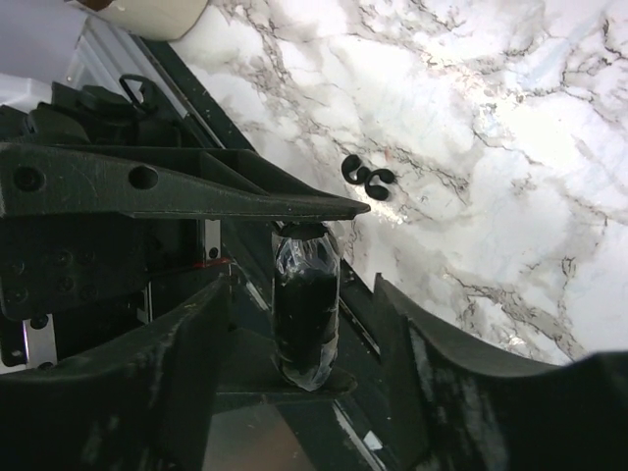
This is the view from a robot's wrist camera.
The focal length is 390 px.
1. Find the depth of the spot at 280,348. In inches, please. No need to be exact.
Roughly 6 inches.
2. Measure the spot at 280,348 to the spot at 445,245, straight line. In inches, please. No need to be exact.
Looks like 7 inches.
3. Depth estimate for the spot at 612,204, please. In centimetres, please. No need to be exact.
It's 24 centimetres away.
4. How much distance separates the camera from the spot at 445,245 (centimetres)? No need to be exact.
30 centimetres from the camera.
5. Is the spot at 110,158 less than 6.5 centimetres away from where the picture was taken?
no
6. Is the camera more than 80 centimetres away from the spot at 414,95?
no
